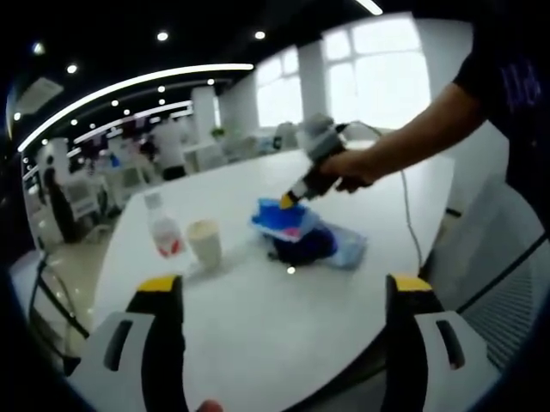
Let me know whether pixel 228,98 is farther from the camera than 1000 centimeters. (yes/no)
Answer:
No.
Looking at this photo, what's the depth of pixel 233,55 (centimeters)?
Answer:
343.0 centimeters.
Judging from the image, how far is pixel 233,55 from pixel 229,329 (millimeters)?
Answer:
5219 millimeters.
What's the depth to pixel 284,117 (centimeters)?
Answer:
373.1 centimeters.
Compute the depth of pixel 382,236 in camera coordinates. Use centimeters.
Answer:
36.8 centimeters.
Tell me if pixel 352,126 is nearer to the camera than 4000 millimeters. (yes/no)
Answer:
Yes.
